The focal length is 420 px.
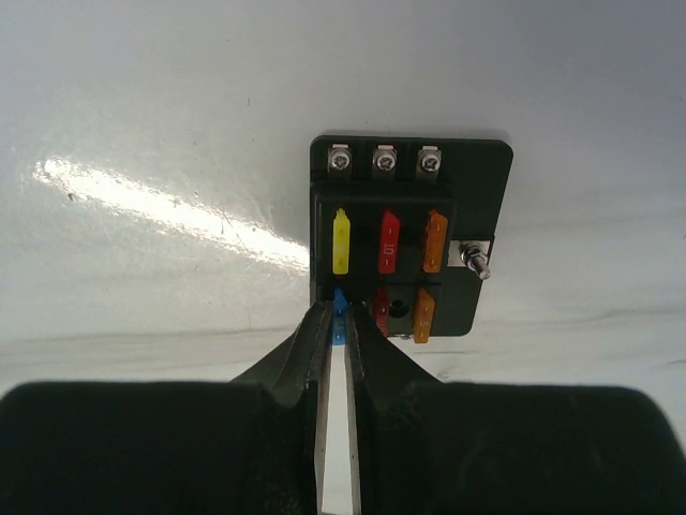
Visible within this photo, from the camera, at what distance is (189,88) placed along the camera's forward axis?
13.2cm

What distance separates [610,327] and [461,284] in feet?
0.277

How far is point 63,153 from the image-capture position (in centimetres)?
14.0

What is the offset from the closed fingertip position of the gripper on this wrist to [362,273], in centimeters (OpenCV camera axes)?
(1.2, -1.3, 0.2)

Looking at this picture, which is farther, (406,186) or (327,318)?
(406,186)

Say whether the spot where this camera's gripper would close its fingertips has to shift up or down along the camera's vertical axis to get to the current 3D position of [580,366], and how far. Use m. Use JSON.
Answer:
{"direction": "down", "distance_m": 0.035}

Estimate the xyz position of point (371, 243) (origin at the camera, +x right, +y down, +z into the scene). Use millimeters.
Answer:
(9, -6, 145)

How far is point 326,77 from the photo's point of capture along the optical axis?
133 mm

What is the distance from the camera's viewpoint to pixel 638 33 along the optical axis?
5.20 inches

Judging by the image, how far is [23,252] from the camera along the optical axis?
0.157 m

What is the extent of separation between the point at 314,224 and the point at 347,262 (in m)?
0.017

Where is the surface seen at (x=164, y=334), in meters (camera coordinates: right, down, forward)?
(-0.078, 0.032, 0.181)

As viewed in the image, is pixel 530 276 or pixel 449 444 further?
pixel 530 276

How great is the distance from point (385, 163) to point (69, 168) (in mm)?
108

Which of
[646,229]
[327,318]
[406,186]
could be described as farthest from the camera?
[646,229]

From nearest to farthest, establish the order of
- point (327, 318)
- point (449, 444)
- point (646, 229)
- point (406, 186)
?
point (449, 444)
point (327, 318)
point (406, 186)
point (646, 229)

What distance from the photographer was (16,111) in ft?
0.433

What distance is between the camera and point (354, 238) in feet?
0.469

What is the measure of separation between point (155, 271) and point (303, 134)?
0.080 metres

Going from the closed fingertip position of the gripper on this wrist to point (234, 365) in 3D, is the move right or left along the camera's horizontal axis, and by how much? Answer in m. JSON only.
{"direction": "left", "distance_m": 0.046}

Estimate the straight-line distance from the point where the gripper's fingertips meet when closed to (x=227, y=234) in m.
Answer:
0.049

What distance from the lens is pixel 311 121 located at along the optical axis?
140 millimetres

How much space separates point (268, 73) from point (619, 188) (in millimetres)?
135

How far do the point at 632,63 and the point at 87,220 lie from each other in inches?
7.70

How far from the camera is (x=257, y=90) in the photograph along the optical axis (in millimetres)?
134

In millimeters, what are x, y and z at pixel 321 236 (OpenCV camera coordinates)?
(-8, -8, 141)

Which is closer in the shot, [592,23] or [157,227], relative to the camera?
[592,23]
